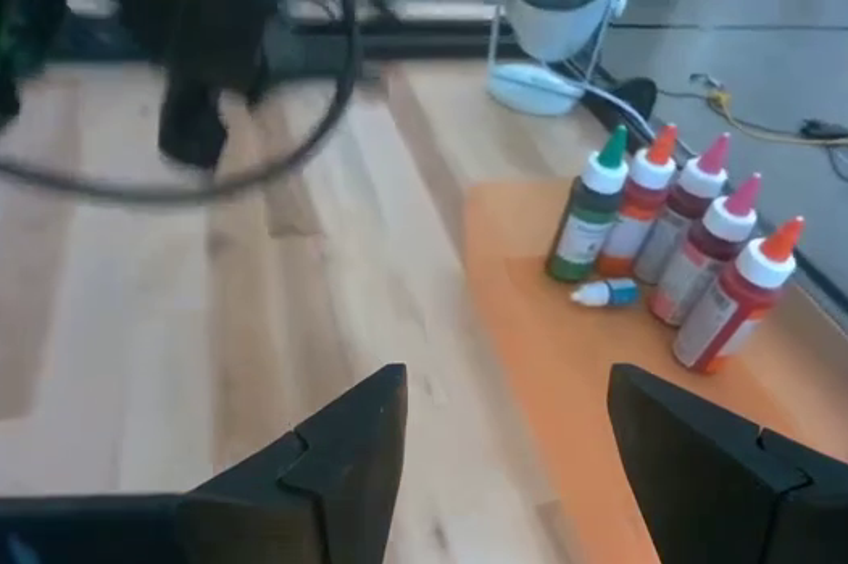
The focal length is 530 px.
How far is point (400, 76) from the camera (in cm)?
58.3
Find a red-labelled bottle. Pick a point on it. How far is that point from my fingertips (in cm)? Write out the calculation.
Where the fingertips would meet: at (509, 383), depth ≈ 10.9 cm
Red-labelled bottle: at (739, 298), depth ≈ 30.1 cm
Forward = object depth - fingertip depth = 30.1 - 10.9 = 19.2 cm
Right of the fingertips ≈ 15.1 cm
Down from the fingertips ≈ -1.6 cm
Straight-line distance = √(forward² + right² + down²) = √(19.2² + 15.1² + (-1.6)²) = 24.5 cm
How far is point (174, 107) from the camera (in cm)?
24.9
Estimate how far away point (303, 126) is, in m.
0.488
